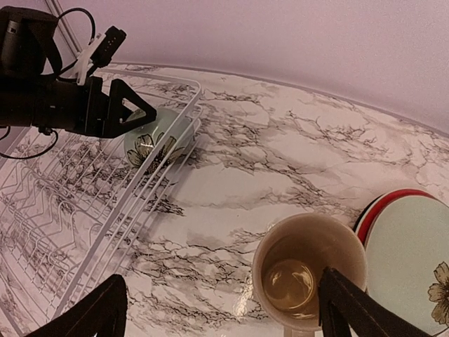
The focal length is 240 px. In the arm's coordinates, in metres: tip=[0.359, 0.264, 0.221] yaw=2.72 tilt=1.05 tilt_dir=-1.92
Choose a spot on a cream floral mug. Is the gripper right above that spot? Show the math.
Cream floral mug: pixel (309, 274)
Going straight down, the gripper lands at: (240, 303)
Gap right in the picture ≈ 0.086 m
Gap up in the picture ≈ 0.028 m
Picture right, in the arm's axes = (cos(yaw), sin(yaw)) = (cos(2.72), sin(2.72)) = (-0.912, 0.409)
Picture up, in the arm's axes = (-sin(yaw), cos(yaw)) = (-0.409, -0.912)
Move = gap right × picture right + gap up × picture up = 0.086 × (-0.912, 0.409) + 0.028 × (-0.409, -0.912) = (-0.090, 0.010) m
New position = tip + move = (0.359, 0.264) + (-0.090, 0.010) = (0.269, 0.274) m
Distance to move = √((-0.090)² + 0.010²) = 0.091 m
Lined up (within 0.02 m)? 0.091 ≥ 0.02, so no
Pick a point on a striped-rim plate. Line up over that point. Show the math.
Striped-rim plate: pixel (368, 210)
Going straight down, the gripper lands at: (240, 303)
Gap right in the picture ≈ 0.176 m
Gap up in the picture ≈ 0.092 m
Picture right, in the arm's axes = (cos(yaw), sin(yaw)) = (cos(2.72), sin(2.72)) = (-0.912, 0.409)
Picture up, in the arm's axes = (-sin(yaw), cos(yaw)) = (-0.409, -0.912)
Move = gap right × picture right + gap up × picture up = 0.176 × (-0.912, 0.409) + 0.092 × (-0.409, -0.912) = (-0.198, -0.012) m
New position = tip + move = (0.359, 0.264) + (-0.198, -0.012) = (0.161, 0.252) m
Distance to move = √((-0.198)² + (-0.012)²) = 0.198 m
Lined up before moving (within 0.02 m)? 0.198 ≥ 0.02, so no
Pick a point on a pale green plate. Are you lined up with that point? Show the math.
Pale green plate: pixel (414, 260)
Going straight down, the gripper lands at: (240, 303)
Gap right in the picture ≈ 0.244 m
Gap up in the picture ≈ 0.016 m
Picture right, in the arm's axes = (cos(yaw), sin(yaw)) = (cos(2.72), sin(2.72)) = (-0.912, 0.409)
Picture up, in the arm's axes = (-sin(yaw), cos(yaw)) = (-0.409, -0.912)
Move = gap right × picture right + gap up × picture up = 0.244 × (-0.912, 0.409) + 0.016 × (-0.409, -0.912) = (-0.229, 0.085) m
New position = tip + move = (0.359, 0.264) + (-0.229, 0.085) = (0.130, 0.349) m
Distance to move = √((-0.229)² + 0.085²) = 0.244 m
Lined up (within 0.02 m)? 0.244 ≥ 0.02, so no
